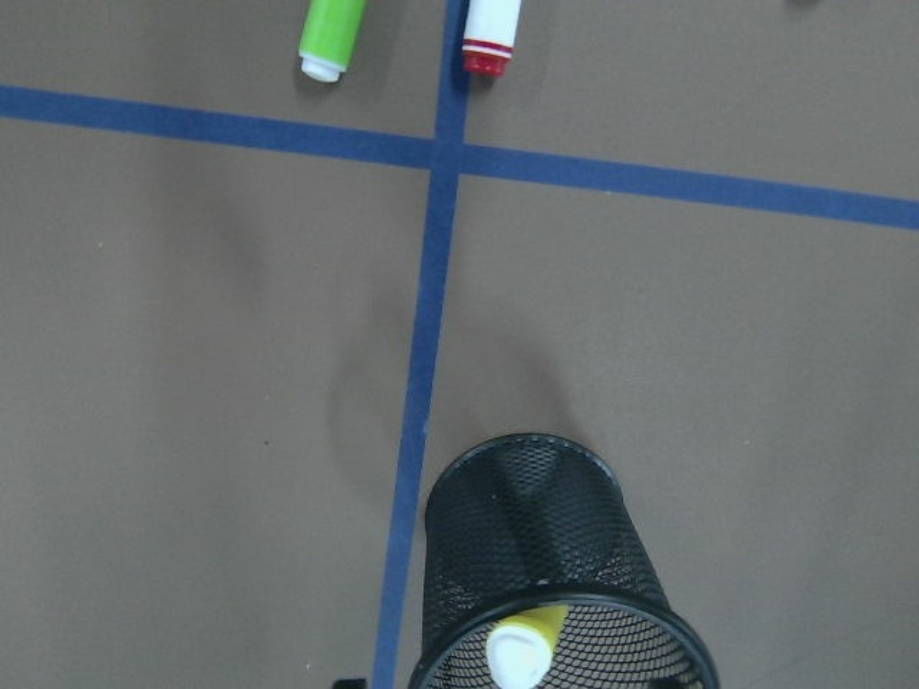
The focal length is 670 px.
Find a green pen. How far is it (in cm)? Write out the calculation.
Pixel: (333, 20)
Endpoints: (303, 30), (354, 44)
Size in the image = sqrt((354 - 303)^2 + (44 - 30)^2) = 53 px
Actual size: about 1.6 cm
Distance from the camera = focal length * actual size / size in the image = 670 * 1.6 / 53 = 20.2 cm
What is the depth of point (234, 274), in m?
0.239
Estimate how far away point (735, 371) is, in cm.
25.7
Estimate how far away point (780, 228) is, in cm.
23.8
